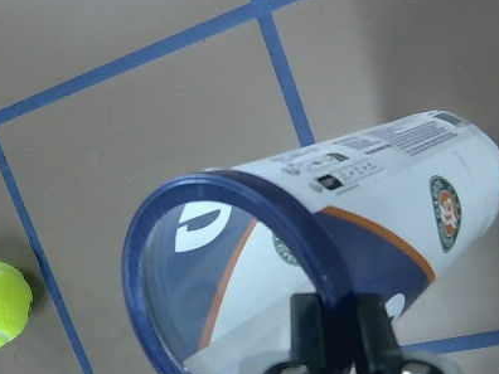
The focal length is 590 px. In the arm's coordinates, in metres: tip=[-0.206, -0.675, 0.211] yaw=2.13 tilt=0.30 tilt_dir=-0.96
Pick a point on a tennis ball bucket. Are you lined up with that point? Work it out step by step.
Tennis ball bucket: pixel (371, 210)
Going straight down, the gripper lands at: (338, 327)
Offset right in the image ≈ 0.003 m
Offset up in the image ≈ 0.025 m
Image right, in the arm's axes = (cos(yaw), sin(yaw)) = (cos(2.13), sin(2.13)) = (-0.531, 0.848)
Image up, in the arm's axes = (-sin(yaw), cos(yaw)) = (-0.848, -0.531)
Move = offset right × image right + offset up × image up = 0.003 × (-0.531, 0.848) + 0.025 × (-0.848, -0.531) = (-0.023, -0.011) m
Goal = tip + move = (-0.206, -0.675) + (-0.023, -0.011) = (-0.229, -0.686) m
Length of the move = √((-0.023)² + (-0.011)²) = 0.025 m
Lined up (within 0.02 m)? 0.025 ≥ 0.02, so no
